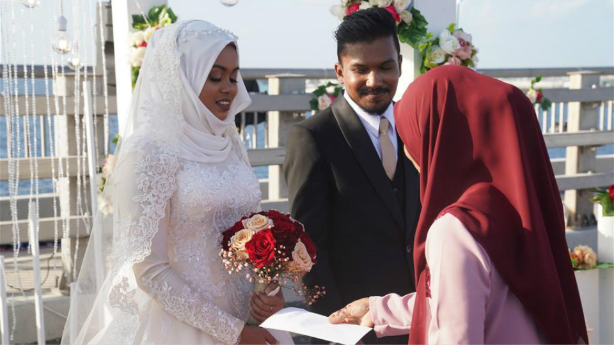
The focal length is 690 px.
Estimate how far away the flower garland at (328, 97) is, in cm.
556.2
